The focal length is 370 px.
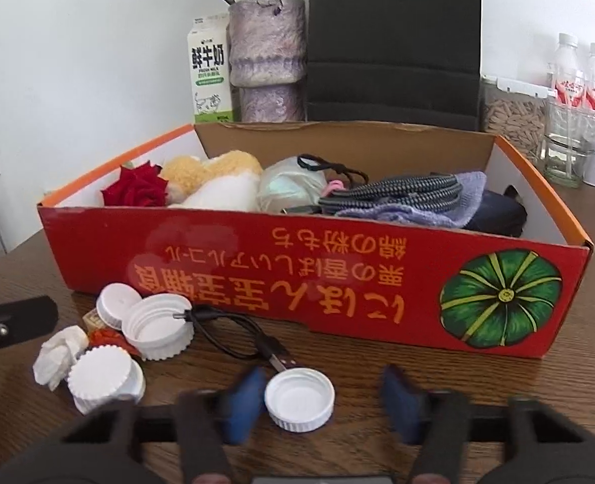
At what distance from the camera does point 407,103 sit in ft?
1.643

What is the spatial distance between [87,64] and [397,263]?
978mm

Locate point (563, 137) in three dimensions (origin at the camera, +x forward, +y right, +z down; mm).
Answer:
(411, 364, -158)

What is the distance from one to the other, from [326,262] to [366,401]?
6.6 centimetres

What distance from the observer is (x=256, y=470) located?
12.8cm

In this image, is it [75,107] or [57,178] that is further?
[57,178]

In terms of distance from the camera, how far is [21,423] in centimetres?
14.3

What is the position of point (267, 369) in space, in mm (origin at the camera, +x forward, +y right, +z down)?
(176, -15, 62)

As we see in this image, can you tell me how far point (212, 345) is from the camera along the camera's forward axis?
19.3 cm

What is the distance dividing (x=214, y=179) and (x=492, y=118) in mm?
411

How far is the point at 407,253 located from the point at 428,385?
0.064 metres

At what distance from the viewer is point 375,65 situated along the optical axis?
1.619 feet

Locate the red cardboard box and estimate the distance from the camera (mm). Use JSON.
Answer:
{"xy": [323, 284], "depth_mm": 175}

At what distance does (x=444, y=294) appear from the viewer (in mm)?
158

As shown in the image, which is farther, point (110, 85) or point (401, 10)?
point (110, 85)

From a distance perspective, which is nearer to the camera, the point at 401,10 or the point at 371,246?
the point at 371,246

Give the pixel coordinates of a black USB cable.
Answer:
(273, 348)

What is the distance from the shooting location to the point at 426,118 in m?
0.500

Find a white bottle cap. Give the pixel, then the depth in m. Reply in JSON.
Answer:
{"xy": [300, 398], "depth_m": 0.151}

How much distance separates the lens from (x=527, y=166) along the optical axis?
22.9 centimetres
